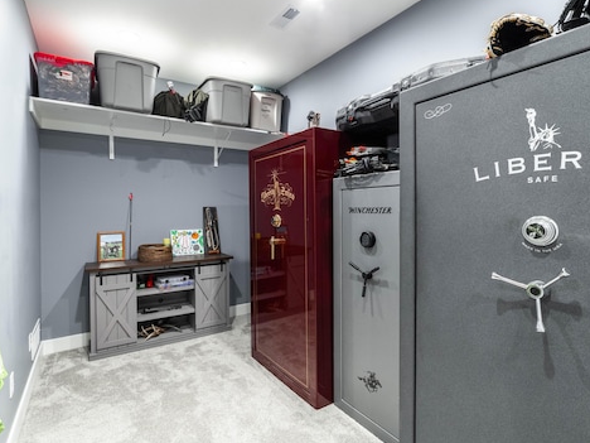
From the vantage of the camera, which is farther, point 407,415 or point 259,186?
point 259,186

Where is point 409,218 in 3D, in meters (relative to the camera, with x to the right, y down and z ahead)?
(0.46, -0.01, 1.34)

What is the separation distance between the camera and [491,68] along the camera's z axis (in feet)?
3.54

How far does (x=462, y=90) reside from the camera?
1.17 meters

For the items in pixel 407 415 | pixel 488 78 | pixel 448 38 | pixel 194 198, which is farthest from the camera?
pixel 194 198

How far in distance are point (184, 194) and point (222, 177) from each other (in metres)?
0.50

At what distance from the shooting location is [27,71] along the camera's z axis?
2306 mm

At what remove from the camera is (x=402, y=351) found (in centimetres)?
138

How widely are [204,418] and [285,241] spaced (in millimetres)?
1267

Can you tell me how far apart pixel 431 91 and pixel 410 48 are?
1374mm

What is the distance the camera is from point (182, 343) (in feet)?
10.5

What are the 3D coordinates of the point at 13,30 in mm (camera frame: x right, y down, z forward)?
(-1679, -1134, 1823)

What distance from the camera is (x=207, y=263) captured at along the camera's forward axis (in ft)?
11.1

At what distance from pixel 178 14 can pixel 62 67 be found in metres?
1.03

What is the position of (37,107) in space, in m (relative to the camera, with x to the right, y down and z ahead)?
(-2.10, -0.93, 2.53)

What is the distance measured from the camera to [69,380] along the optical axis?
2492 millimetres

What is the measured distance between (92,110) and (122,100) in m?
0.27

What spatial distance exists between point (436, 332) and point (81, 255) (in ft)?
10.5

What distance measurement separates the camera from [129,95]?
2661 mm

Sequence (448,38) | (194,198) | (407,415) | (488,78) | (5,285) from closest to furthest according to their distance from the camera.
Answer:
(488,78) < (407,415) < (5,285) < (448,38) < (194,198)

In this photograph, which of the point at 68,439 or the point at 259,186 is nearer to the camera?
the point at 68,439

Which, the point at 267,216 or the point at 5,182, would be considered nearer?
the point at 5,182

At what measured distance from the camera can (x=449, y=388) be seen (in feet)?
4.03
